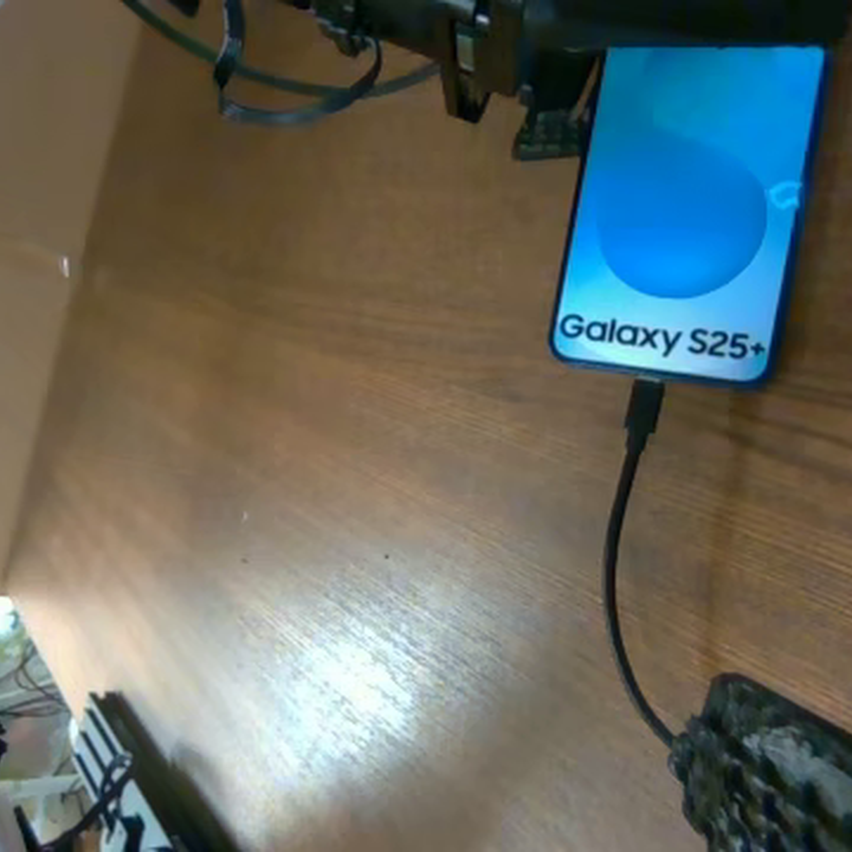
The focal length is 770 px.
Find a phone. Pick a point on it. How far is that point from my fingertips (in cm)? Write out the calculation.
Where the fingertips would meet: at (341, 705), depth ≈ 9.5 cm
Phone: at (706, 110), depth ≈ 28.1 cm
Forward = object depth − fingertip depth = 28.1 − 9.5 = 18.6 cm
Right of the fingertips ≈ 13.4 cm
Down from the fingertips ≈ -15.0 cm
Distance = √(forward² + right² + down²) = √(18.6² + 13.4² + (-15.0)²) = 27.4 cm
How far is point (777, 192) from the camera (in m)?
0.263
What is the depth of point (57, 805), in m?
2.391
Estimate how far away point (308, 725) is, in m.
0.426
